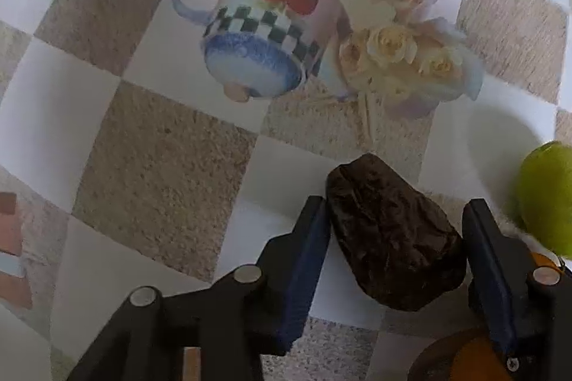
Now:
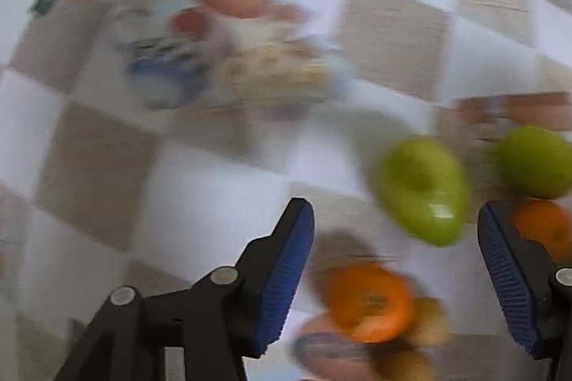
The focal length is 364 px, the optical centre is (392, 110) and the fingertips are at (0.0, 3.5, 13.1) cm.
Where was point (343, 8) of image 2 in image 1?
out of view
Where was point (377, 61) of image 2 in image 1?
[501, 54]
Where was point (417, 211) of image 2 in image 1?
[562, 223]
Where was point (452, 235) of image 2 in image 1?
out of view
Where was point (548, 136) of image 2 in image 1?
out of view
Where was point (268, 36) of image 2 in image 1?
[388, 16]
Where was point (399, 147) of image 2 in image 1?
[534, 152]
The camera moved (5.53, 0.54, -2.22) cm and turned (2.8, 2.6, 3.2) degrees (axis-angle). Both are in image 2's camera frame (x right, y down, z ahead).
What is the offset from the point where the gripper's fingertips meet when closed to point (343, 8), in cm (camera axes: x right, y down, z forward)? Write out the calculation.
In image 1: out of view, so can't triangulate
Depth ≈ 20.8 cm
Right of the camera ≈ -2.9 cm
Down from the camera ≈ -6.0 cm
Offset = (right, down, depth) − fingertips = (-2.9, -6.0, 20.8) − (0.0, 3.5, 13.1) = (-2.9, -9.5, 7.7) cm
Between the fingers? no
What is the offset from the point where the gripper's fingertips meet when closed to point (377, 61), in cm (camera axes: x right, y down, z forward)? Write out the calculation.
In image 1: (501, 54)
Lens distortion: small
Corrected for the turn = (501, 54) rotated by (-2.8, -2.6, -3.2) degrees = (480, 67)
Parallax in x = 480 − 377 = 103 px
Pixels from centre = 480 − 392 = 88 px
Depth = (focal length × move right − pixels from centre × move ahead) ÷ parallax = (364 × 5.53 − 88 × (-2.22)) ÷ 103 = (2012.92 − (-195.36)) ÷ 103 = 2208.28 ÷ 103 = 21.4 cm
Right of the camera = (x − centre x) × depth ÷ focal length = (377 − 392) × 21.4 ÷ 364 = -0.9 cm
Down from the camera = (y − centre y) × depth ÷ focal length = (61 − 110) × 21.4 ÷ 364 = -2.9 cm
Offset = (right, down, depth) − fingertips = (-0.9, -2.9, 21.4) − (0.0, 3.5, 13.1) = (-0.9, -6.4, 8.3) cm
Between the fingers? no
